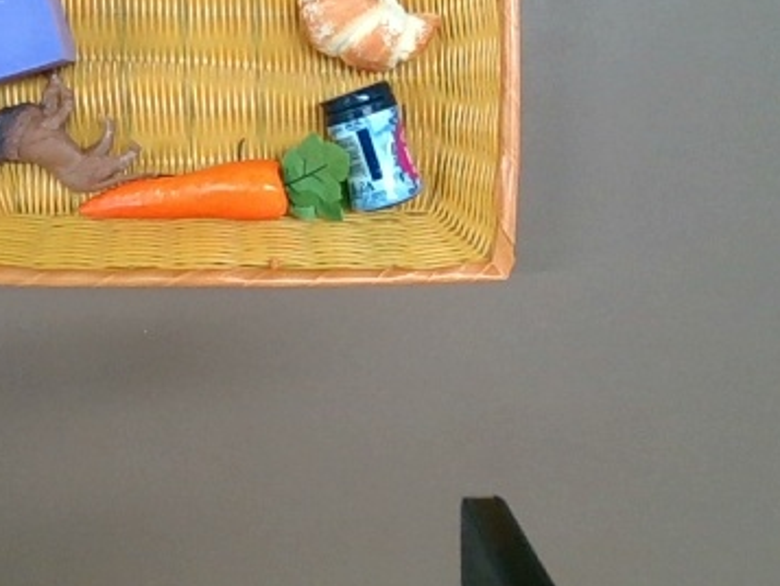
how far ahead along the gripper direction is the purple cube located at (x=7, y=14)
0.363 m
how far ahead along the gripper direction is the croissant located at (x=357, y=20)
0.386 m
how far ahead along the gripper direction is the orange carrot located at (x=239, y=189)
0.398 m
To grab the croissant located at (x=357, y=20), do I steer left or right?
Right
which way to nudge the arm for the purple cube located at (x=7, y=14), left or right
Left
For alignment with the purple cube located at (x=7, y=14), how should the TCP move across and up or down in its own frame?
0.145 m to the left, then 0.133 m up
